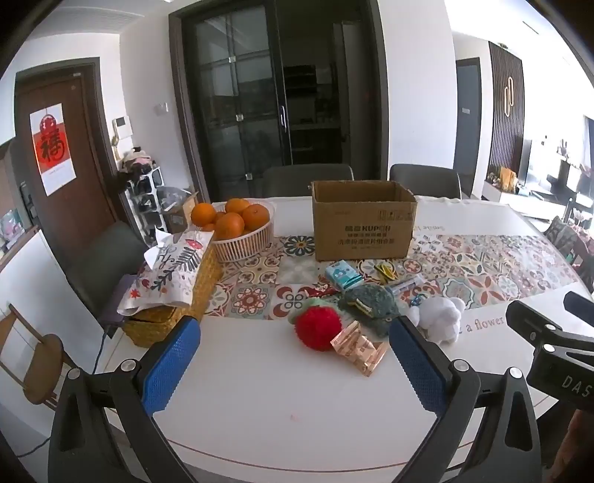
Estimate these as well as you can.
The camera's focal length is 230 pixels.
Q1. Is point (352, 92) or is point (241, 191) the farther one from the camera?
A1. point (241, 191)

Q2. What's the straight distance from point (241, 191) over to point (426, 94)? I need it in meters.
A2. 1.71 m

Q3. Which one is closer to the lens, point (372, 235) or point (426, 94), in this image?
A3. point (372, 235)

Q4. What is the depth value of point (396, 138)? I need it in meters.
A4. 1.40 m

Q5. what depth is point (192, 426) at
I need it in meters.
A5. 0.25 m

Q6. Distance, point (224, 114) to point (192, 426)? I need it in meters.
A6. 1.88 m

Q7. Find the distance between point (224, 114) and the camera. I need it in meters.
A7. 1.50 m

